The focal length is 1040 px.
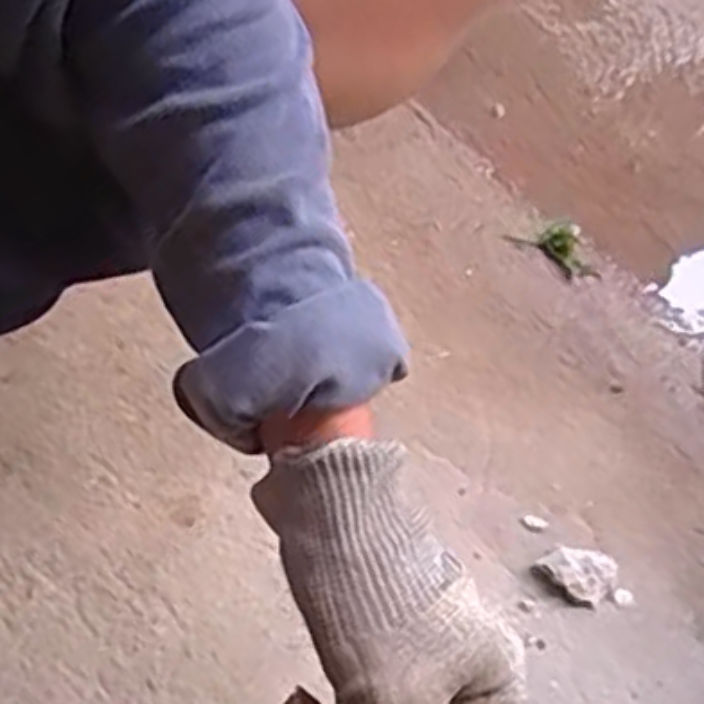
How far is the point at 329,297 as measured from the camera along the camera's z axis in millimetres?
361

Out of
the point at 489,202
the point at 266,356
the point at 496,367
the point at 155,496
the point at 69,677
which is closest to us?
the point at 266,356

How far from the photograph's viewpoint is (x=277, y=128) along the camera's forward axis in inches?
14.06

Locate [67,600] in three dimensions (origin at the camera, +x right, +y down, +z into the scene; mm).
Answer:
(-156, 137, 568)

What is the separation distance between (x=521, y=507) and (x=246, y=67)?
1.220 feet

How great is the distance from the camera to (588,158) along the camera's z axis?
799mm

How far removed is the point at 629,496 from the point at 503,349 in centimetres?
13.1

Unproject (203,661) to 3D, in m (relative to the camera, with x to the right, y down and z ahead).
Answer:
(-0.081, 0.169, 0.559)

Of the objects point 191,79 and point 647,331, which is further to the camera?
point 647,331

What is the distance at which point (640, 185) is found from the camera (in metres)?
0.79

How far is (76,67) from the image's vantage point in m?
0.36

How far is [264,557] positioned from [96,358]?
165mm

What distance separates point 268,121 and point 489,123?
1.591ft

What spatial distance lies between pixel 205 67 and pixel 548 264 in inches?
17.42

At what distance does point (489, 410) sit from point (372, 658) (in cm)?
35.2

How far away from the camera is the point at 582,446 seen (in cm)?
67.1

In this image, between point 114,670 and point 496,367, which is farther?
point 496,367

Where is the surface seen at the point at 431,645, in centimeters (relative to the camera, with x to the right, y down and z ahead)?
(2.7, 10.1, 34.7)

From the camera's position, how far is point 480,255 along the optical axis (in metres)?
0.75

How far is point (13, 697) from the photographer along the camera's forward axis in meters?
0.54

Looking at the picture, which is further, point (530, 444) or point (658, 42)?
point (658, 42)

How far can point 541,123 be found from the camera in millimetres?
812

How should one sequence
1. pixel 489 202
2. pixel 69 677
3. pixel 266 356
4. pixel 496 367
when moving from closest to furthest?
pixel 266 356
pixel 69 677
pixel 496 367
pixel 489 202
